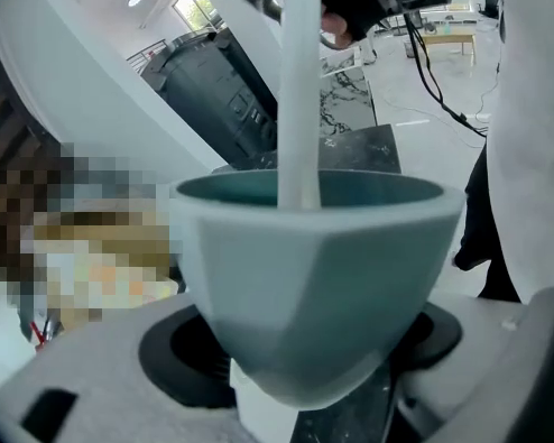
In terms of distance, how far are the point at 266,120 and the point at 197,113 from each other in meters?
0.517

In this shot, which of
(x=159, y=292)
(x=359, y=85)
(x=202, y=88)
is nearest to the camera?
(x=159, y=292)

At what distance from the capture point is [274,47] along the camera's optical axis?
0.769m

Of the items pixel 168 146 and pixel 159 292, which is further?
pixel 168 146

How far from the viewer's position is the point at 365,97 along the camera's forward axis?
0.613m

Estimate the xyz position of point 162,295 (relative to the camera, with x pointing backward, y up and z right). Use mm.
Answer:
(-304, -151, -232)

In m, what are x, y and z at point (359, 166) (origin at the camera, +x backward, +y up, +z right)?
(-0.226, 0.082, 0.123)

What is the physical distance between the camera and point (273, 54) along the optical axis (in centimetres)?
81.4

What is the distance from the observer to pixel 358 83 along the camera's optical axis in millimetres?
564

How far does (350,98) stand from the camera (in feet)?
2.117

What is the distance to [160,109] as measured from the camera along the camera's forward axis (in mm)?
526

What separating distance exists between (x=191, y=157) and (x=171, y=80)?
416 mm

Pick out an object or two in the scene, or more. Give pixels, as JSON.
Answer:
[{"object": "cup", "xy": [315, 270]}]

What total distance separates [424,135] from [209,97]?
1.581 metres

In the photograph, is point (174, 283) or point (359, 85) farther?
point (359, 85)

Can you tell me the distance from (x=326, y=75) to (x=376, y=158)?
67.9cm

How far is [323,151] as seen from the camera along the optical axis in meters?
0.282

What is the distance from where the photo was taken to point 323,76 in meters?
0.591
